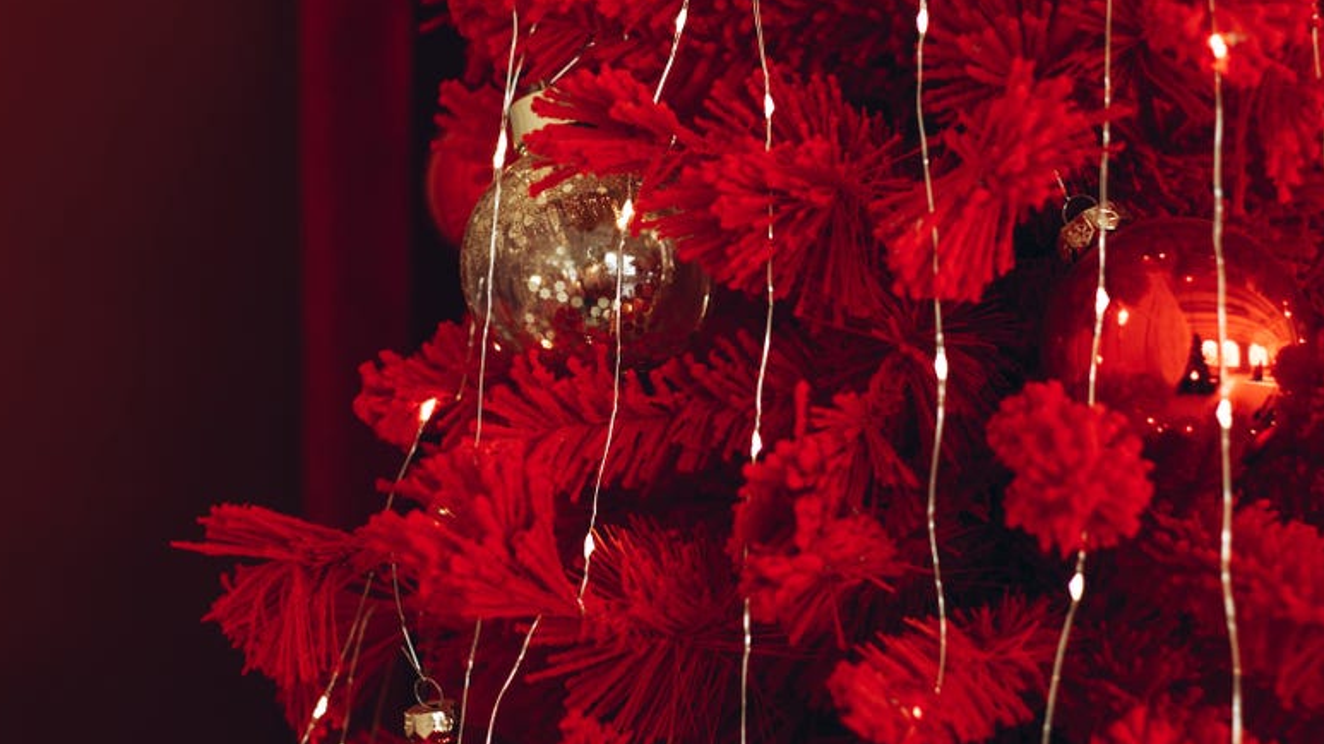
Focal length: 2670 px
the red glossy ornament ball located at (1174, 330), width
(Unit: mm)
63 mm.

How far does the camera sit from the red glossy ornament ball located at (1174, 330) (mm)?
677 mm.

